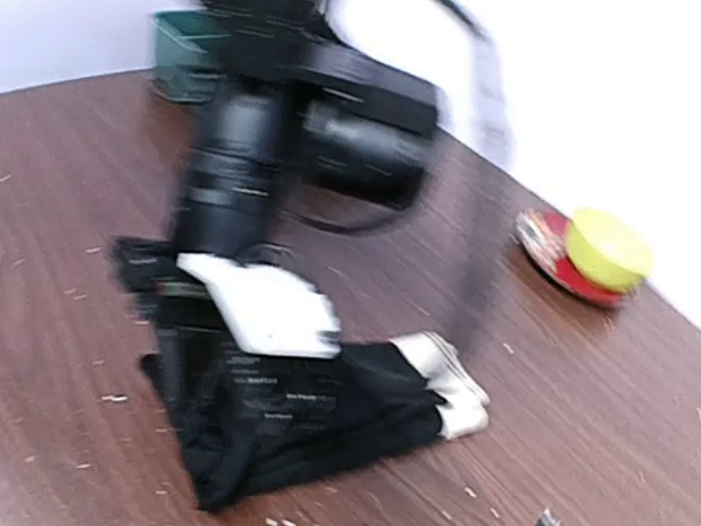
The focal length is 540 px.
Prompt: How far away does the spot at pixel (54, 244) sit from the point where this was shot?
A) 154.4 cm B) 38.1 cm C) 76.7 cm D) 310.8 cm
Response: B

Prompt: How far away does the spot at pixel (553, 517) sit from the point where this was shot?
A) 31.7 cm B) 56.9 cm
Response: A

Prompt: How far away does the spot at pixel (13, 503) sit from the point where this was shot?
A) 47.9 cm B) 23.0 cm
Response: B

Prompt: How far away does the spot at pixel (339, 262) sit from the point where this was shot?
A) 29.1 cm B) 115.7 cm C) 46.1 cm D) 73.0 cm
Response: C

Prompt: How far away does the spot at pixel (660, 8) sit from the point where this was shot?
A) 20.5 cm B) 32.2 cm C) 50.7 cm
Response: C

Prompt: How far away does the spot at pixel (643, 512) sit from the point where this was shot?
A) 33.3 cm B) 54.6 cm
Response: A

